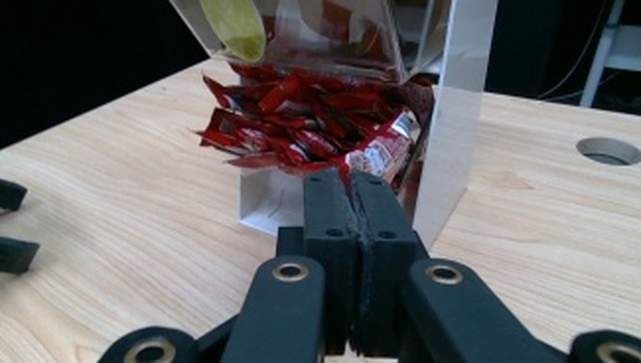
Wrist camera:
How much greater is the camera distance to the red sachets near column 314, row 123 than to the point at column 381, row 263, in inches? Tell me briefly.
It's 6.2 inches deeper.
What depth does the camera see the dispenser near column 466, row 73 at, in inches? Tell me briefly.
That's 10.0 inches.
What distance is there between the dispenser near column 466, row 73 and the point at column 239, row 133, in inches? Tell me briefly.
roughly 5.4 inches
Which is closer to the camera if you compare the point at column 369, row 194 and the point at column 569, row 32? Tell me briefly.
The point at column 369, row 194 is closer to the camera.
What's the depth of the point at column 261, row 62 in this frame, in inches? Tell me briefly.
The point at column 261, row 62 sits about 9.1 inches away.
